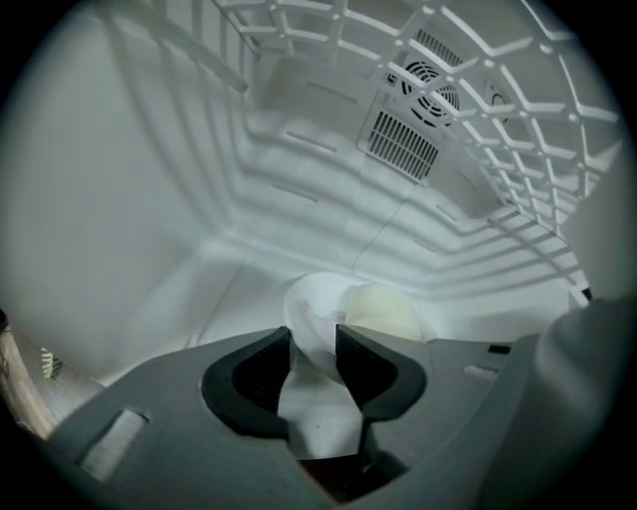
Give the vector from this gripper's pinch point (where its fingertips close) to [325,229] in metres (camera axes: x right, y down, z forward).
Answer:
(0.004, -0.085, 0.083)

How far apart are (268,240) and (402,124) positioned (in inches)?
8.59

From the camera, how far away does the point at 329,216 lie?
0.18 metres

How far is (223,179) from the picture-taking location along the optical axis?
0.439 ft

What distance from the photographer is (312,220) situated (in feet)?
0.61

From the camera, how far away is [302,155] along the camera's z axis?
5.81 inches

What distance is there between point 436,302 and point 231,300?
0.30 metres

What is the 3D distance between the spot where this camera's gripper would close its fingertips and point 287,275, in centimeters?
7.5

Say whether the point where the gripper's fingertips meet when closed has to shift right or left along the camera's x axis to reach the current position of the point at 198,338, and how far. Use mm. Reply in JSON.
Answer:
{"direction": "left", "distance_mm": 90}

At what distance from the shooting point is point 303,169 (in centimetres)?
15.5

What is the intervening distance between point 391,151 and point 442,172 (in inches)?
3.11

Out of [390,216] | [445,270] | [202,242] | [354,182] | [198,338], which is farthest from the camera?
[445,270]

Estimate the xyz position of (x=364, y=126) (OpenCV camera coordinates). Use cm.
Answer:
(5.2, -13.8, 12.9)

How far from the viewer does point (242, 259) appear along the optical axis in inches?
6.16

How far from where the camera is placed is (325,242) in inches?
7.93

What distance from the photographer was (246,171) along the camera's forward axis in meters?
0.15

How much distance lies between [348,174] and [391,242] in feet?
0.37

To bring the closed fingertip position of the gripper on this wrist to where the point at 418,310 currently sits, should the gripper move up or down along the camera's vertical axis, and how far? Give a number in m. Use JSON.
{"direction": "down", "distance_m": 0.033}

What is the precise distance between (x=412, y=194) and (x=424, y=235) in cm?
6.8

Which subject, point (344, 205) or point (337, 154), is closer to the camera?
point (337, 154)

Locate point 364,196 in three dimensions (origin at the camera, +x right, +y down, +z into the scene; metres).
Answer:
(0.059, -0.070, 0.171)

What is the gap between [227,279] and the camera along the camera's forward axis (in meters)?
0.13

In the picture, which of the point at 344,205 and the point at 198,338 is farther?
the point at 344,205

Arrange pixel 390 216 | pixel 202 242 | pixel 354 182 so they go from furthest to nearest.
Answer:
pixel 390 216, pixel 354 182, pixel 202 242

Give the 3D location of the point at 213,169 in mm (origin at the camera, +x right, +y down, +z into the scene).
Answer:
(-94, -77, 111)

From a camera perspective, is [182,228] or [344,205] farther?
[344,205]

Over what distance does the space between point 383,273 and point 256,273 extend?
18.8 centimetres
